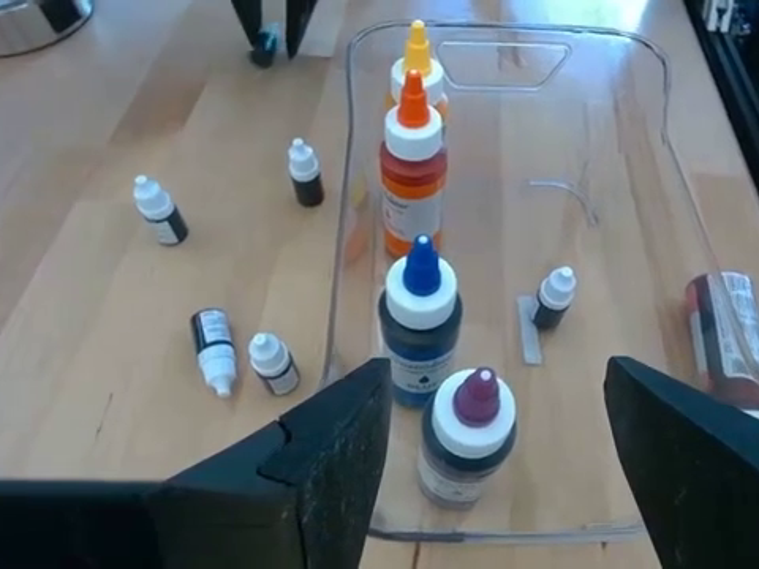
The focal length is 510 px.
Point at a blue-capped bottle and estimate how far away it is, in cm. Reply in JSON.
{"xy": [421, 299], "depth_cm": 19.2}
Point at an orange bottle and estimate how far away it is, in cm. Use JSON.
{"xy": [413, 155], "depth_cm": 24.6}
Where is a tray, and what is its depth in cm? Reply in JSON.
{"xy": [568, 190], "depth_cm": 36.3}
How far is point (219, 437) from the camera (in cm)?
25.7
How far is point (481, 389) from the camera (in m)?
0.152
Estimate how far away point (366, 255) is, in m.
0.322
